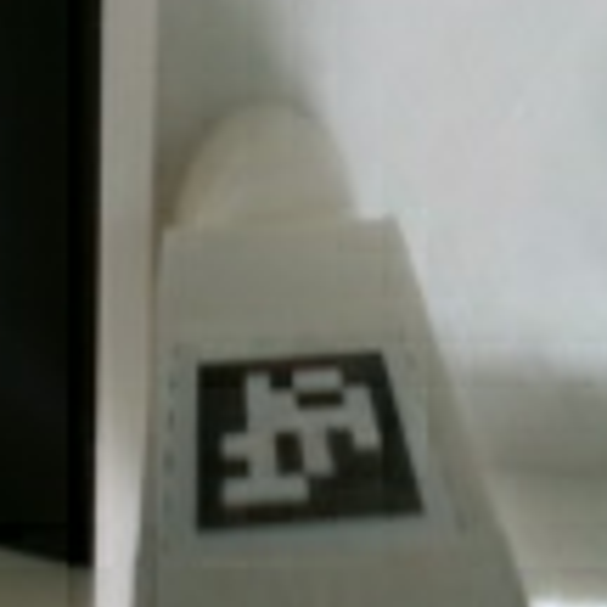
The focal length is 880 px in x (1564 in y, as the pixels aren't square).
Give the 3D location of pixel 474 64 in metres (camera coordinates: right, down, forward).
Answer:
(0.028, -0.022, 0.147)

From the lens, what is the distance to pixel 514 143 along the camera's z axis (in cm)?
15.1

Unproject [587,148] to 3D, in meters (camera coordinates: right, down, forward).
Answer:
(0.048, -0.015, 0.153)

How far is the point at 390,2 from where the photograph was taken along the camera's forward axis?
14.4 centimetres

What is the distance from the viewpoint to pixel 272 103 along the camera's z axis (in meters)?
0.14

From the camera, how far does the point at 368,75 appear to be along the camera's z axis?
146mm

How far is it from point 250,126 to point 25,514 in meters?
0.06

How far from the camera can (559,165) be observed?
153 millimetres

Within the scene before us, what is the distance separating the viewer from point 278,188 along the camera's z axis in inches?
5.36

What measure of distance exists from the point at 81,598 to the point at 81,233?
0.117ft

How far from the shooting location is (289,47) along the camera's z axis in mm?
143

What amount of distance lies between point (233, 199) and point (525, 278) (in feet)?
0.18

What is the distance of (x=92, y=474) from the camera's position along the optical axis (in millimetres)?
155

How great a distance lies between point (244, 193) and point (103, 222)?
2.5 centimetres

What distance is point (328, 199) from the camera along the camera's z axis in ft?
0.46

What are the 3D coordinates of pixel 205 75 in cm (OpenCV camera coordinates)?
(-1.6, -2.1, 14.2)

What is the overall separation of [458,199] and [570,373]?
0.03 m
